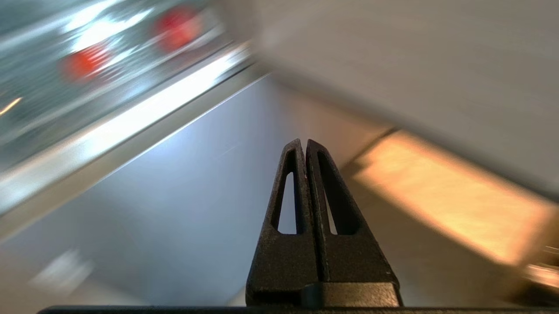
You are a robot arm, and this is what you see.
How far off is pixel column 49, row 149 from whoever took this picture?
Roughly 19 inches.
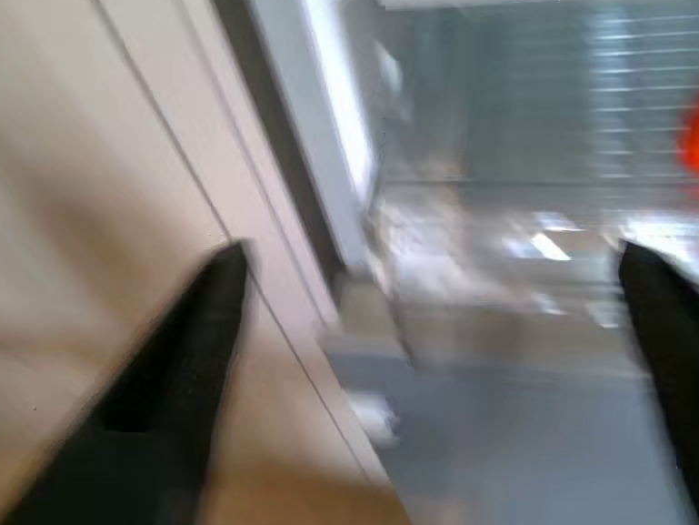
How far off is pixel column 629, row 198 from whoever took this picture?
Roughly 15 inches.
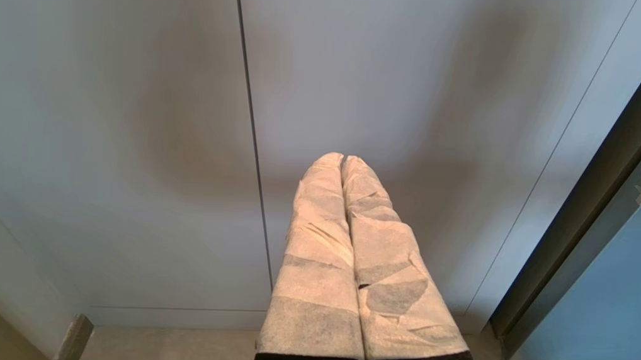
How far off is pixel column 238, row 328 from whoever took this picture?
Roughly 42 inches.
